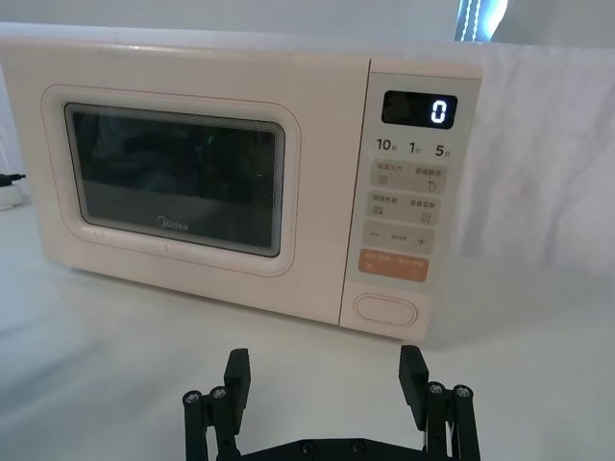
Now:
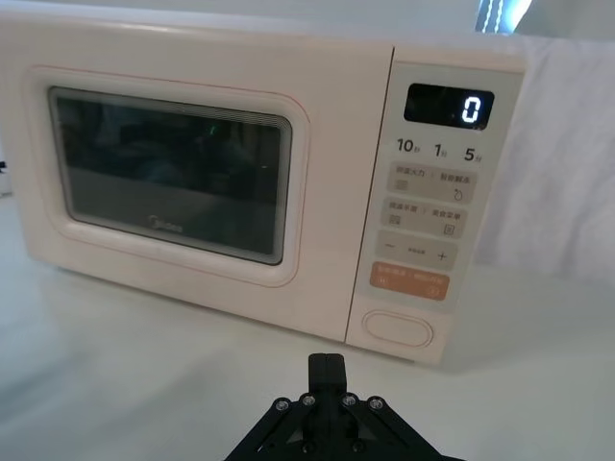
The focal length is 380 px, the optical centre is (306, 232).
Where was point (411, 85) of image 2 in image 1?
[386, 92]
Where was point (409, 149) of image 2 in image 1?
[388, 147]
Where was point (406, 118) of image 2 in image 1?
[384, 121]
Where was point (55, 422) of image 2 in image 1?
[82, 398]
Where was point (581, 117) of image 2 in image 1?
[553, 116]
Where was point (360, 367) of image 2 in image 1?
[353, 348]
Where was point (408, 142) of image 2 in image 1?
[386, 142]
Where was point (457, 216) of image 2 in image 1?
[432, 205]
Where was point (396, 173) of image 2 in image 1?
[377, 169]
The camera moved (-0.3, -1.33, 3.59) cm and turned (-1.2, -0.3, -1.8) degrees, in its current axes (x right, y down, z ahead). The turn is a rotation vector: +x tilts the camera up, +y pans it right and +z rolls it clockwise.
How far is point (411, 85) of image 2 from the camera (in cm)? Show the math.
Same point in image 1: (386, 92)
Lens distortion: small
Without the rotation = (386, 92) rotated by (1.2, 0.3, 1.8) degrees = (393, 85)
Parallax in x = 393 − 411 = -18 px
Pixels from centre = 393 − 306 = 87 px
Depth = (focal length × move right − pixels from centre × move ahead) / parallax = (380 × (-0.3) − 87 × 3.59) / (-18) = (-114 − 312.33) / (-18) = -426.33 / (-18) = 23.7 cm
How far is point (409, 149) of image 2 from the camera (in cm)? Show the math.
Same point in image 1: (388, 147)
Lens distortion: small
Without the rotation = (388, 147) rotated by (1.2, 0.3, 1.8) degrees = (393, 141)
Parallax in x = 393 − 409 = -16 px
Pixels from centre = 393 − 306 = 87 px
Depth = (focal length × move right − pixels from centre × move ahead) / parallax = (380 × (-0.3) − 87 × 3.59) / (-16) = (-114 − 312.33) / (-16) = -426.33 / (-16) = 26.6 cm
